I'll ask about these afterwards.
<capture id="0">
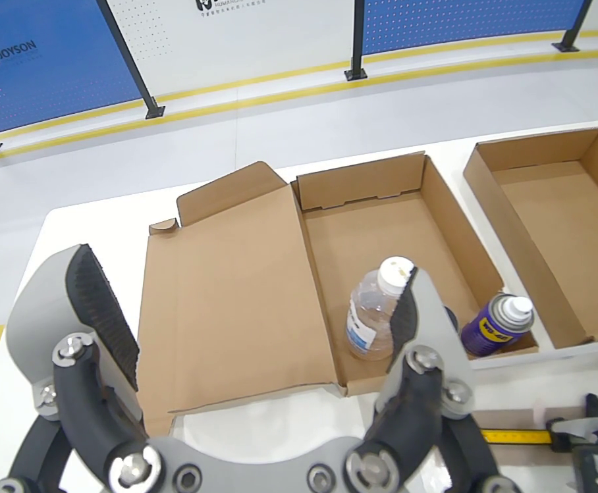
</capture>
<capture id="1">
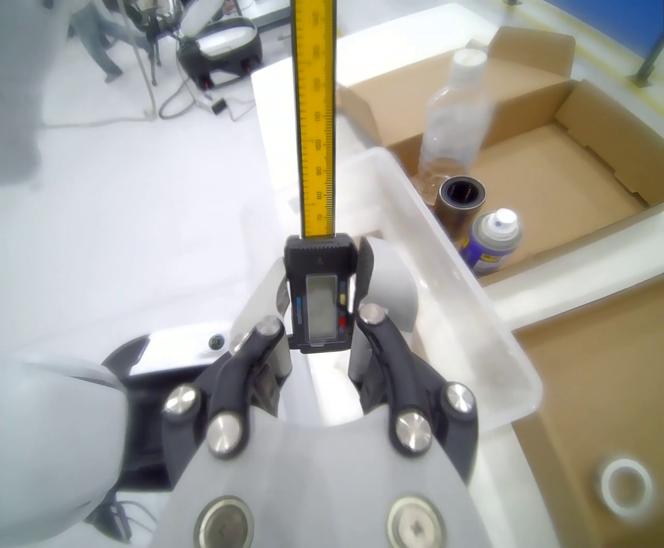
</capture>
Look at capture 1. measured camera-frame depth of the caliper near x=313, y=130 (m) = 0.09
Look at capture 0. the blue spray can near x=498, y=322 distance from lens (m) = 0.33
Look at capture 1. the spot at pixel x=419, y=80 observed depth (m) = 0.46
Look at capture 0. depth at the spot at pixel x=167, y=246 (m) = 0.52
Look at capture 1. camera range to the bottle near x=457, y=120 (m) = 0.25
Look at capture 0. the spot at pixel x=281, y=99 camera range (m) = 2.22
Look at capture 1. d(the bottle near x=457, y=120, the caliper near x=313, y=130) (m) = 0.23
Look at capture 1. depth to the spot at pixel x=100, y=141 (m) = 2.31
